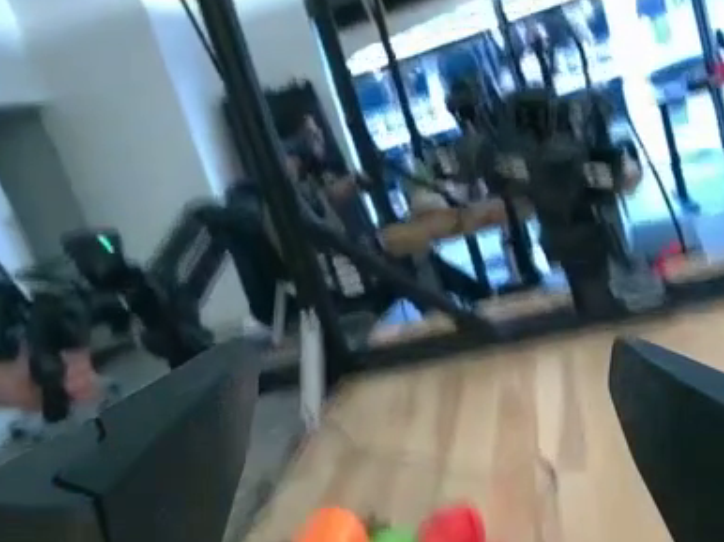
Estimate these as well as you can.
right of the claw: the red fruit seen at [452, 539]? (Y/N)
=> Y
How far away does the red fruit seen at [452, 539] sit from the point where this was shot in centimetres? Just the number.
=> 38.4
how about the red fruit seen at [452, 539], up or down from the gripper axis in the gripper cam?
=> down
